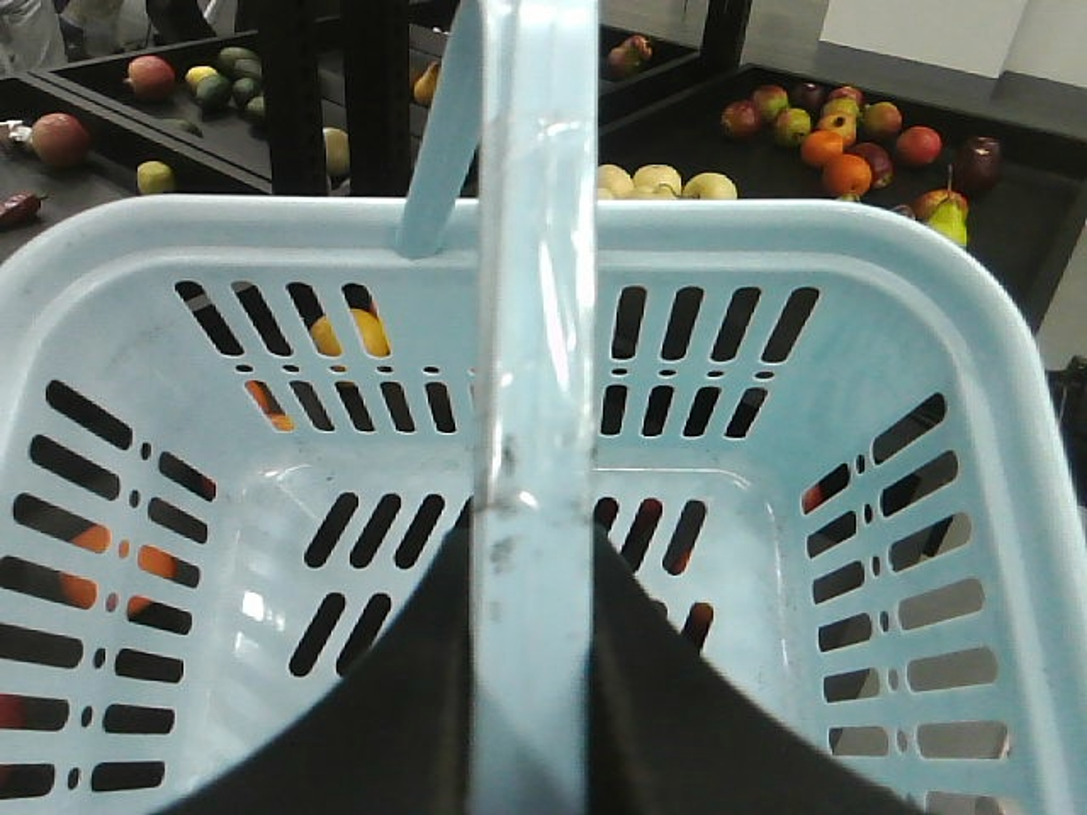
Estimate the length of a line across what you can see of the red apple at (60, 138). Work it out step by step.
Real size ≈ 8.2 cm
Endpoints: (60, 114), (60, 167)
Apparent size = 167 - 114 = 53 px
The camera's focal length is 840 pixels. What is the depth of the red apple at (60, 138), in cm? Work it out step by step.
Distance from the camera = focal length * real size / apparent size = 840 * 8.2 / 53 = 130.0 cm
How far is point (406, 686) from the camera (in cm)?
7.5
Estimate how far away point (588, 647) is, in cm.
8.2
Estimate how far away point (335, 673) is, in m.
0.310
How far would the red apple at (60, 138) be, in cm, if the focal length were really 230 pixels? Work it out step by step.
Distance from the camera = focal length * real size / apparent size = 230 * 8.2 / 53 = 35.6 cm
